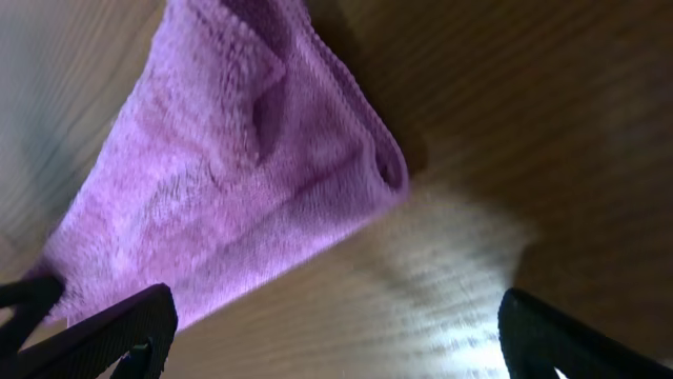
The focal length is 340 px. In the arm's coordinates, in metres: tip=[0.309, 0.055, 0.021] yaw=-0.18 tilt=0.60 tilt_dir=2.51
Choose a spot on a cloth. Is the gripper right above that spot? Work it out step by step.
Cloth: at (248, 167)
Where the gripper would land: (383, 270)
Gap right in the image ≈ -0.049 m
Gap up in the image ≈ 0.035 m
Image right, in the arm's axes = (cos(yaw), sin(yaw)) = (cos(-0.18), sin(-0.18)) = (0.984, -0.179)
Image up, in the arm's axes = (-sin(yaw), cos(yaw)) = (0.179, 0.984)
Move = gap right × image right + gap up × image up = -0.049 × (0.984, -0.179) + 0.035 × (0.179, 0.984) = (-0.042, 0.043) m
New position = tip + move = (0.309, 0.055) + (-0.042, 0.043) = (0.267, 0.098) m
Distance to move = √((-0.042)² + 0.043²) = 0.060 m
Lined up (within 0.02 m)? 0.060 ≥ 0.02, so no
